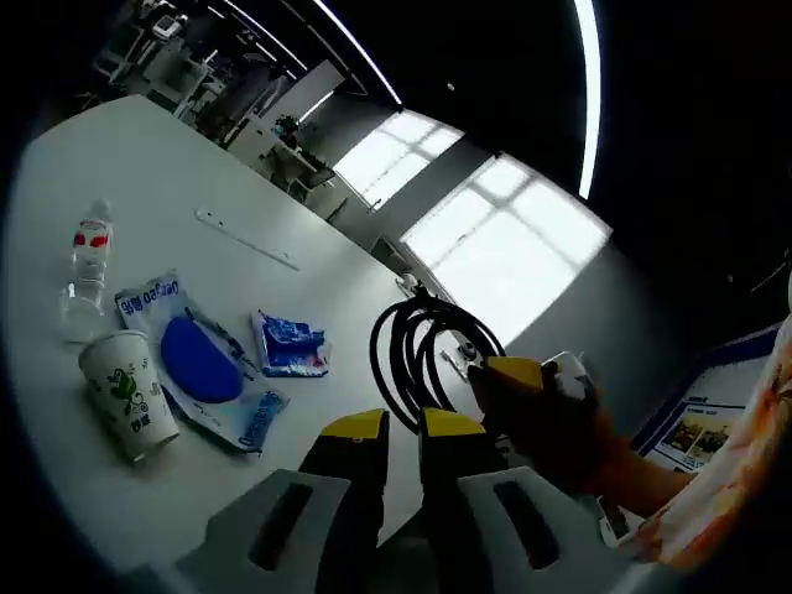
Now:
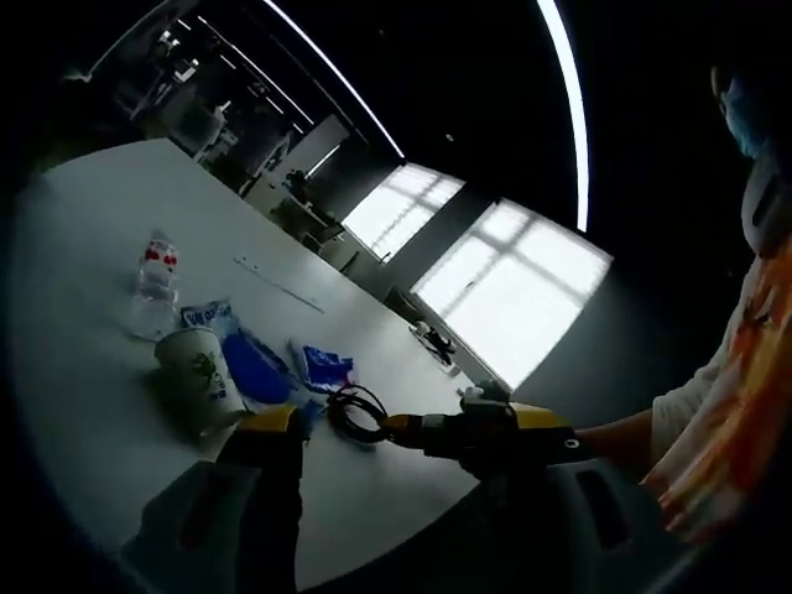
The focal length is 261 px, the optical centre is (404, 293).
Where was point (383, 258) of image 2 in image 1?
[373, 204]
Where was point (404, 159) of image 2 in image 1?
[401, 105]
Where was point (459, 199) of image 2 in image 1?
[457, 149]
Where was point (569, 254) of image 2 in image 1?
[568, 218]
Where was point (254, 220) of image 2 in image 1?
[231, 172]
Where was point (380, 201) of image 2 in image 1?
[374, 146]
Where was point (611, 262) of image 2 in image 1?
[610, 235]
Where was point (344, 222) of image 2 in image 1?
[335, 167]
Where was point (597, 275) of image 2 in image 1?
[594, 245]
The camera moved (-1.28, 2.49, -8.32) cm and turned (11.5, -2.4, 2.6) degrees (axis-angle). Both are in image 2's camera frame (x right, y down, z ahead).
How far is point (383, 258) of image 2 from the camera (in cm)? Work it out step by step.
Match in image 1: (373, 204)
Lens distortion: small
With the camera's turn undone = (373, 204) rotated by (-11.5, 2.4, -2.6) degrees = (383, 261)
Disparity in y = 261 - 258 = 3 px, too small to triangulate
Estimated depth: about 387.7 cm
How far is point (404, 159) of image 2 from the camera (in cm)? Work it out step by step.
Match in image 1: (401, 105)
Lens distortion: too large to triangulate
Estimated depth: about 476.5 cm
